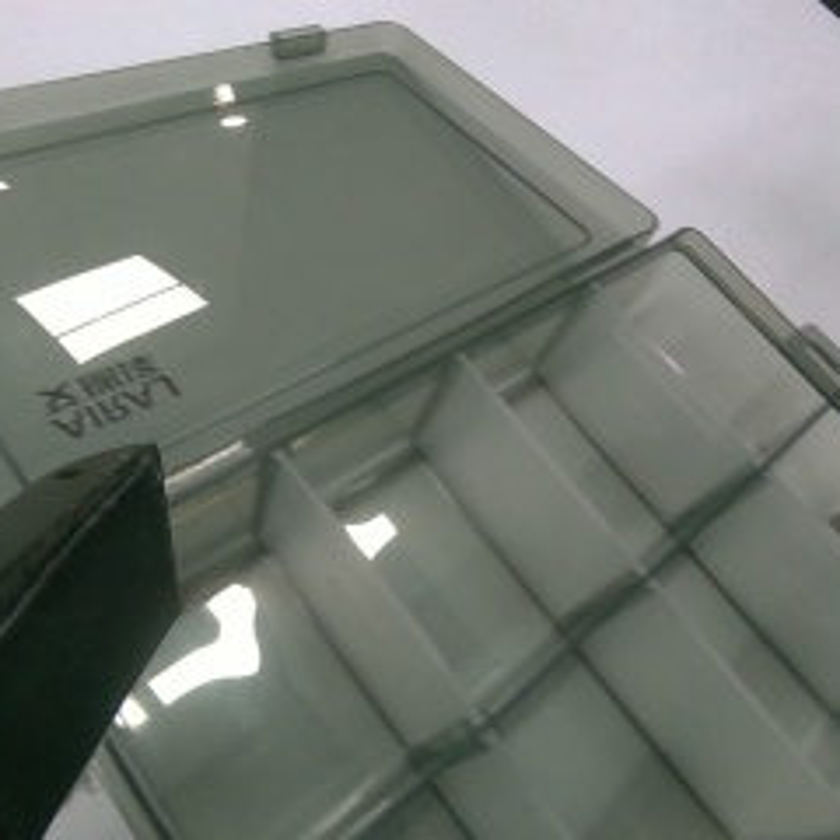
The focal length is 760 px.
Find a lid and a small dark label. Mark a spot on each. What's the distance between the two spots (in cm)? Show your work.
Lid: pixel (134, 253), depth ≈ 20.5 cm
Small dark label: pixel (110, 393), depth ≈ 18.3 cm
Gap across the image ≈ 3.9 cm
Depth gap = 20.5 − 18.3 = 2.2 cm
Straight-line distance = √(gap across the image² + depth gap²) = √(3.9² + 2.2²) = 4.5 cm
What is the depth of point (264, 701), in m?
0.158
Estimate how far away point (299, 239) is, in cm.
22.5
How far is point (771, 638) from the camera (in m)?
0.204
